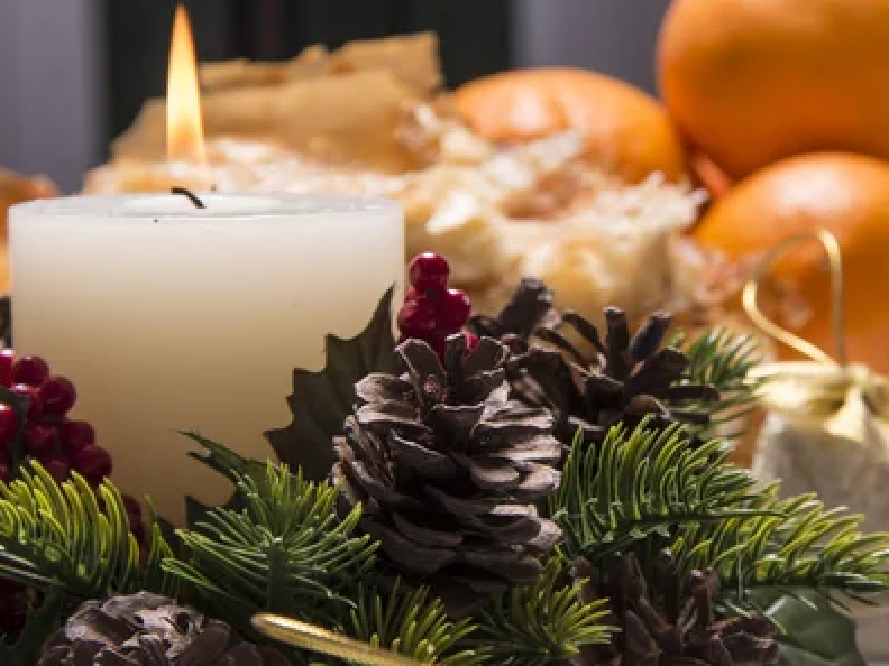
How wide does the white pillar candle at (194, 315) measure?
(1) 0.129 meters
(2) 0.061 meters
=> 2
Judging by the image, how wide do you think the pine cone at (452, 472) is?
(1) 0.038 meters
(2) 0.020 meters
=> 1
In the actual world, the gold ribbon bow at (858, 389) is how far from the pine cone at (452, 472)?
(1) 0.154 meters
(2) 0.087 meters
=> 1
